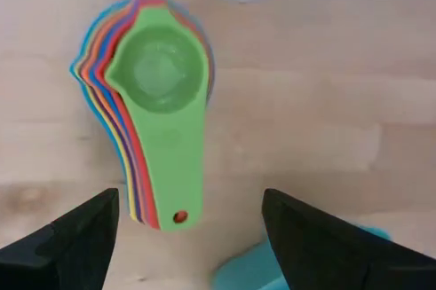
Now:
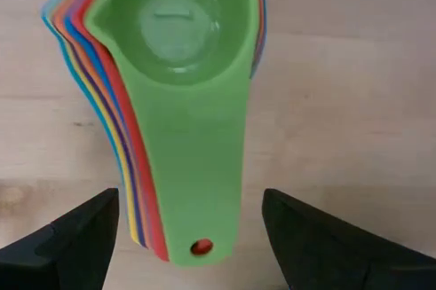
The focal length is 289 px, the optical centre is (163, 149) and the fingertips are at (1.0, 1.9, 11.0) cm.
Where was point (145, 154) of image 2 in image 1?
[144, 160]
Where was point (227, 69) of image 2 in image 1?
[191, 103]
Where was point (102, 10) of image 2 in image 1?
[113, 69]
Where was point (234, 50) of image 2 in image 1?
[194, 91]
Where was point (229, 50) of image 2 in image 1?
[191, 89]
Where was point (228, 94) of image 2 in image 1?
[190, 117]
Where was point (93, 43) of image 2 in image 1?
[109, 89]
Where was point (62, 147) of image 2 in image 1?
[70, 156]
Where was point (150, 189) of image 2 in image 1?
[147, 183]
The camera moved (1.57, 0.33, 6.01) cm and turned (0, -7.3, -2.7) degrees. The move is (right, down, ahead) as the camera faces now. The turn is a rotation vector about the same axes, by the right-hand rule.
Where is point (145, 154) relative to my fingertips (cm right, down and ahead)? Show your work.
In image 1: (144, 160)
Lens distortion: small
Corrected for the turn = (144, 160) rotated by (0, 7.3, 2.7) degrees = (180, 160)
Parallax in x = 180 - 145 = 35 px
Pixels from centre = 180 - 163 = 17 px
Depth = (focal length * move right - pixels from centre * move ahead) / parallax = (289 * 1.57 - 17 * 6.01) / 35 = (453.73 - 102.17) / 35 = 351.56 / 35 = 10.0 cm
Right of the camera = (x - centre x) * depth / focal length = (145 - 163) * 10.0 / 289 = -0.6 cm
Down from the camera = (y - centre y) * depth / focal length = (154 - 149) * 10.0 / 289 = 0.2 cm
Offset = (right, down, depth) - fingertips = (-0.6, 0.2, 10.0) - (1.0, 1.9, 11.0) = (-1.6, -1.7, -1.0) cm
Between the fingers? no
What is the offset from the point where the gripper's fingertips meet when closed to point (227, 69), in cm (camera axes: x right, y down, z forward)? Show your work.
In image 1: (191, 103)
Lens distortion: small
Corrected for the turn = (191, 103) rotated by (0, 7.3, 2.7) degrees = (231, 104)
Parallax in y = 104 - 69 = 35 px
Pixels from centre = 104 - 149 = -45 px
Depth = (focal length * move down - pixels from centre * move ahead) / parallax = (289 * 0.33 - (-45) * 6.01) / 35 = (95.37 - (-270.45)) / 35 = 365.82 / 35 = 10.5 cm
Right of the camera = (x - centre x) * depth / focal length = (227 - 163) * 10.5 / 289 = 2.3 cm
Down from the camera = (y - centre y) * depth / focal length = (69 - 149) * 10.5 / 289 = -2.9 cm
Offset = (right, down, depth) - fingertips = (2.3, -2.9, 10.5) - (1.0, 1.9, 11.0) = (1.3, -4.8, -0.5) cm
Between the fingers? no
